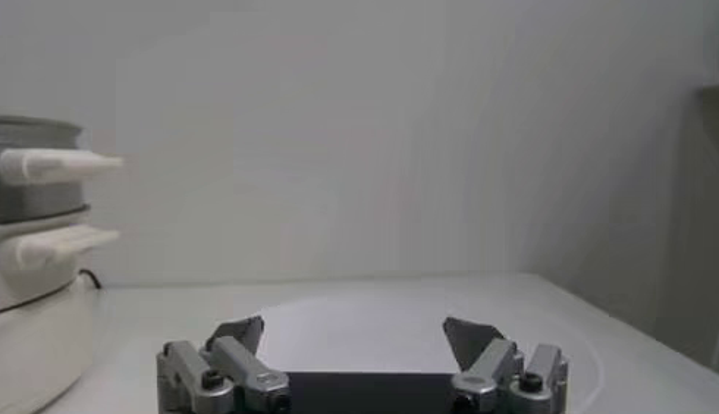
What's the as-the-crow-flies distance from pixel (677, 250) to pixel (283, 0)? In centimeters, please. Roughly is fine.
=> Approx. 70 centimeters
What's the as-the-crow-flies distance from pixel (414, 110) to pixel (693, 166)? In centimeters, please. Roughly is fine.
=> Approx. 43 centimeters
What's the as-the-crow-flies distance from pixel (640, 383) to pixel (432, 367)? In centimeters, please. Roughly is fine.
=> Approx. 16 centimeters
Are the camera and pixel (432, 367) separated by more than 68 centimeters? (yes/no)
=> No
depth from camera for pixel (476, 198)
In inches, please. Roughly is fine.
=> Approx. 29 inches
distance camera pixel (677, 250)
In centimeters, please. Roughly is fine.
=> Approx. 77 centimeters
